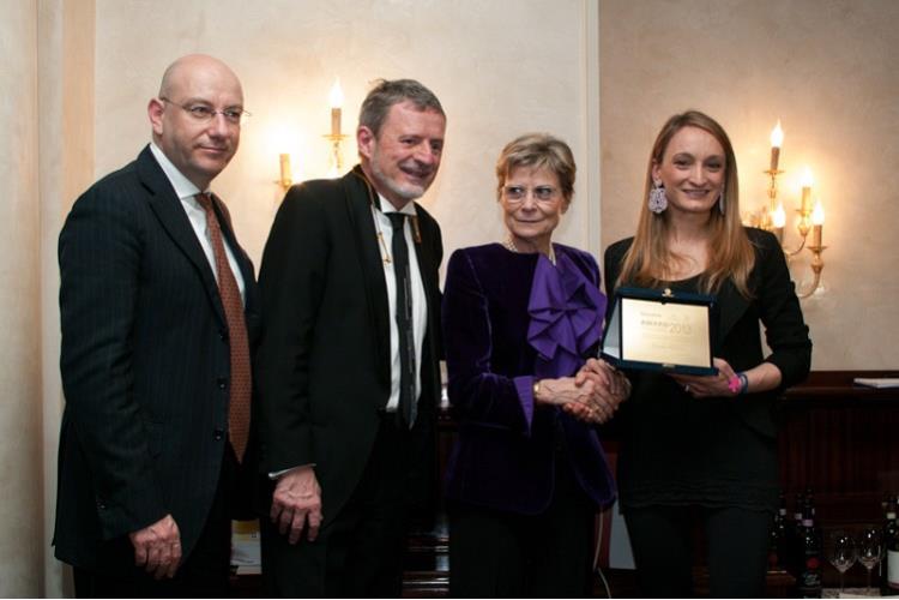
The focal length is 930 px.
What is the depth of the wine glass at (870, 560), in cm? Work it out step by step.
Endpoints: (869, 527), (869, 592)
Actual size ≈ 27.9 cm
Size in the image = 592 - 527 = 65 px
Distance = focal length · actual size / size in the image = 930 · 27.9 / 65 = 399.2 cm
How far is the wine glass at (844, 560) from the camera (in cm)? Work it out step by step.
Endpoints: (841, 530), (841, 591)
Actual size ≈ 25.8 cm
Size in the image = 591 - 530 = 61 px
Distance = focal length · actual size / size in the image = 930 · 25.8 / 61 = 393.3 cm
